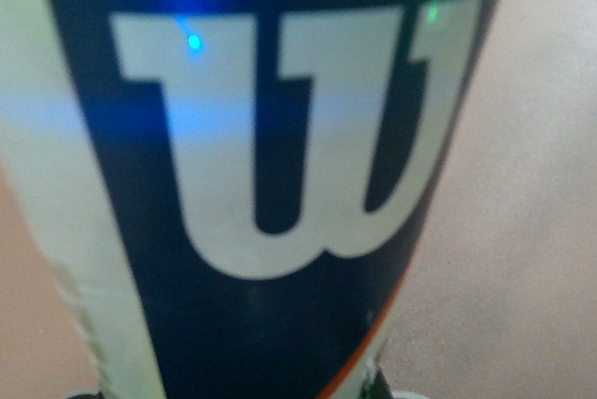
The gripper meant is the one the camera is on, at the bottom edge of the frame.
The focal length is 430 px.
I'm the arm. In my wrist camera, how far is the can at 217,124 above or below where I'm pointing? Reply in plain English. Aligning the fingers with the can at 217,124, as seen in the wrist camera, takes a vertical move of 8.3 cm up.
